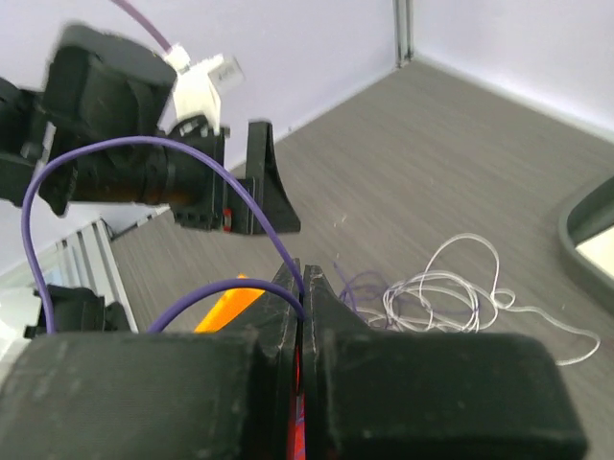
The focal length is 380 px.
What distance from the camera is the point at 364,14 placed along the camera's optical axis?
0.736m

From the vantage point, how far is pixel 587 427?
0.344m

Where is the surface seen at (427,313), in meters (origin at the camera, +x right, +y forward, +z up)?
(0.141, 0.445, -0.100)

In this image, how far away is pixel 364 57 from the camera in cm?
79.6

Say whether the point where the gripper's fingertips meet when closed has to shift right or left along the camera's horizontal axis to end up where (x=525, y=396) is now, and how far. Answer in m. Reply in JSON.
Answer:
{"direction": "right", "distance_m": 0.021}

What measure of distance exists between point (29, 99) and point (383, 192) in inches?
17.57

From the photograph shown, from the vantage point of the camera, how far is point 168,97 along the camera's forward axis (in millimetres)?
252

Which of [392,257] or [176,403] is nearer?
[176,403]

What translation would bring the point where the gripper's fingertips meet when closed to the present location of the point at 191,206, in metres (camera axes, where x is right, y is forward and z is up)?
(-0.101, 0.184, 0.038)

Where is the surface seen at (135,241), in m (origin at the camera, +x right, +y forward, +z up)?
(-0.296, 0.640, -0.021)

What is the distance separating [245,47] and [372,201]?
1.161 ft

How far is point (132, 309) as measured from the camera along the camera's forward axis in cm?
55.4

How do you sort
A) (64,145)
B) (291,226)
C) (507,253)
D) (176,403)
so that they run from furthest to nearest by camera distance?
(507,253) > (291,226) > (64,145) > (176,403)

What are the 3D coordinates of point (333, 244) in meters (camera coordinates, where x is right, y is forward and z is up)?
(0.036, 0.540, -0.022)

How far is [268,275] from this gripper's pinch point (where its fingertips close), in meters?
0.391

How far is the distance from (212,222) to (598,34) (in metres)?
0.573

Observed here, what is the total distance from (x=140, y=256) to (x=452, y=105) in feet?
1.952

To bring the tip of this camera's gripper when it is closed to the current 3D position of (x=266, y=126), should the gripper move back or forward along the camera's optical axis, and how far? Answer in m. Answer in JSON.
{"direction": "forward", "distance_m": 0.170}

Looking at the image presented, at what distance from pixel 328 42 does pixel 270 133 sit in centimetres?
50.0

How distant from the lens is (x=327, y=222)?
1.860ft

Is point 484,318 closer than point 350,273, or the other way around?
point 484,318

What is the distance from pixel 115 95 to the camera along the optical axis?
9.14 inches

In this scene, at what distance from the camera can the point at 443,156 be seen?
0.593 metres

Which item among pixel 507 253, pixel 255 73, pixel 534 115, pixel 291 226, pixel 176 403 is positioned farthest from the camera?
pixel 255 73

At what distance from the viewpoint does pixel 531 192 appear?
51.4 cm

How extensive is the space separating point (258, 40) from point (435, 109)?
33.5 cm

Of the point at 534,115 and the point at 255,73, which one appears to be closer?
the point at 534,115
